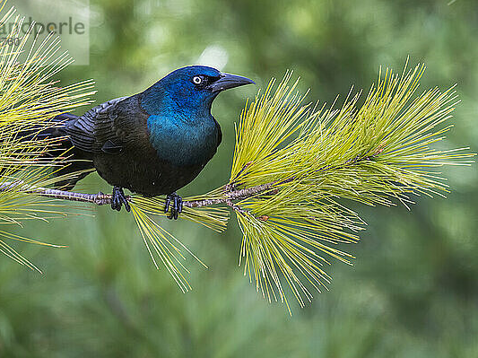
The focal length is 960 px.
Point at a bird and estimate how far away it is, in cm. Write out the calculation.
Position in the image: (149, 135)
Opposite edges: (56, 184), (253, 83)
Span in the image = √((253 − 56)² + (184 − 83)²) = 221 px
Actual span ≈ 20.0 cm
Depth = focal length × actual span / span in the image = 960 × 20.0 / 221 = 86.9 cm
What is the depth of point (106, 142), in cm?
87.9
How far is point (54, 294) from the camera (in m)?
1.20
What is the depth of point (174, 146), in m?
0.84
